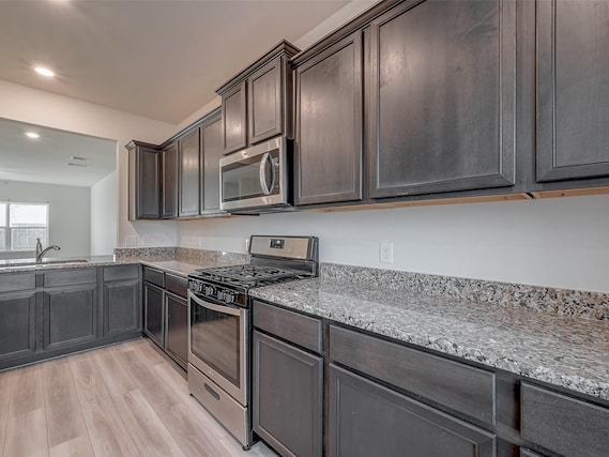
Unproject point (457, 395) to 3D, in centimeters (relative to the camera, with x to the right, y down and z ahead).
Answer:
(45, 49, 89)

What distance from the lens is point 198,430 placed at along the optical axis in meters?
1.80

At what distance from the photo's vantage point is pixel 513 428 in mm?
795

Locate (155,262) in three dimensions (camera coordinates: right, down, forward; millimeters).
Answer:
(-1615, 370, 3137)

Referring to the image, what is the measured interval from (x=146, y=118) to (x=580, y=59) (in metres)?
4.11

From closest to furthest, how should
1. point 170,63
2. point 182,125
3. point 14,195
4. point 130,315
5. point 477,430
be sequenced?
point 477,430 < point 170,63 < point 130,315 < point 182,125 < point 14,195

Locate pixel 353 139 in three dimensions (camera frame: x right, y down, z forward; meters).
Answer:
(0.24, -0.44, 1.47)

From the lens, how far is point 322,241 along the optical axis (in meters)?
2.06

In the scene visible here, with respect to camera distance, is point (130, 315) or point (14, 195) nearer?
point (130, 315)

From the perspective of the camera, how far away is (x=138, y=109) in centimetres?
345

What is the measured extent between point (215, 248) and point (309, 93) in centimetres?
210

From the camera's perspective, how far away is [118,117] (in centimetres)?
347

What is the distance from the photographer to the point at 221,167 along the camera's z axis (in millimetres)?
2257

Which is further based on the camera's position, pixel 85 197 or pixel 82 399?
pixel 85 197

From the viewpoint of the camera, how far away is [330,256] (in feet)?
6.60

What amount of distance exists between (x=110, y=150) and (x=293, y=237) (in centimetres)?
406

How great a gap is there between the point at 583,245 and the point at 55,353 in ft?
12.8

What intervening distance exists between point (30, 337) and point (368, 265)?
9.95ft

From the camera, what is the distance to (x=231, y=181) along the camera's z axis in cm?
218

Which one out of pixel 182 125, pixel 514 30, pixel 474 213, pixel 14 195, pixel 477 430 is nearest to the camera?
pixel 477 430

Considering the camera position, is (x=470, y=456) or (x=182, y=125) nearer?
(x=470, y=456)

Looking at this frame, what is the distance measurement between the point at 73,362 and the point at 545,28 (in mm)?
3821

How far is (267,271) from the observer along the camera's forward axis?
2.09 m
